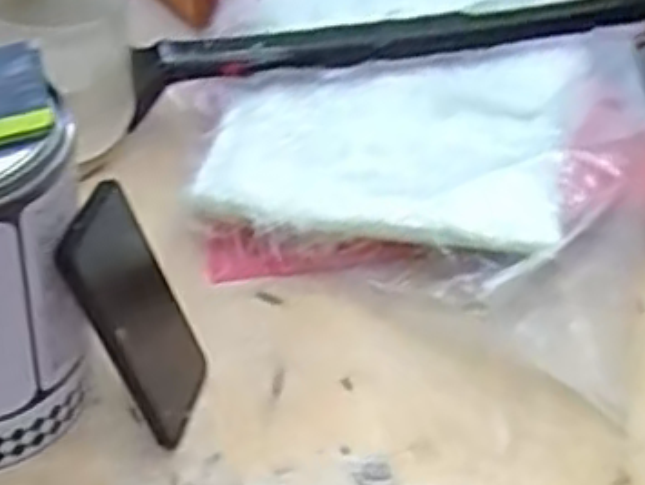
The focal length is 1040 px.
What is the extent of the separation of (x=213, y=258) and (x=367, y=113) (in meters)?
0.185

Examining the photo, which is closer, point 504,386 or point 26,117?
point 26,117

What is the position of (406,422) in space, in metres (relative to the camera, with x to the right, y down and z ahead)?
(0.055, 0.119, 0.698)

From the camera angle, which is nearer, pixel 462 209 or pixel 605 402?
pixel 605 402

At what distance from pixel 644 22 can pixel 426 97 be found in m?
0.265

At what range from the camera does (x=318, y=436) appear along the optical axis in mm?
686

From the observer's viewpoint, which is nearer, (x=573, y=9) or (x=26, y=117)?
(x=26, y=117)

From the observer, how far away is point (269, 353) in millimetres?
729

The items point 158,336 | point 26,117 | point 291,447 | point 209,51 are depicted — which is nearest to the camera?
point 26,117

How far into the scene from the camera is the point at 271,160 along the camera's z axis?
803 mm

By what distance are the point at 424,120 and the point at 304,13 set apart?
20.1 centimetres

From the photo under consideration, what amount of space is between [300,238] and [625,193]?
244mm

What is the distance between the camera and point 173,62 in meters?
0.901

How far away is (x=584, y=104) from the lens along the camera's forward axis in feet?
2.913

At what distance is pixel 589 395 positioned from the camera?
0.724m

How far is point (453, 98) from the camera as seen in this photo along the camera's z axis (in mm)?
900

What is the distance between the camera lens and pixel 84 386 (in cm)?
65.8

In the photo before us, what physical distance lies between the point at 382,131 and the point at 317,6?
0.210m

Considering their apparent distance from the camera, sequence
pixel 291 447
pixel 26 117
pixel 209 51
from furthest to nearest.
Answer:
pixel 209 51 → pixel 291 447 → pixel 26 117

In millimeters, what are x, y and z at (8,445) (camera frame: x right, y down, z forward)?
(-195, 127, 641)

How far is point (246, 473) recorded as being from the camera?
0.659 m

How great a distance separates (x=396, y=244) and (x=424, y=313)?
57mm

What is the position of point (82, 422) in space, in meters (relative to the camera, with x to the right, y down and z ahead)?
(-0.154, 0.116, 0.666)
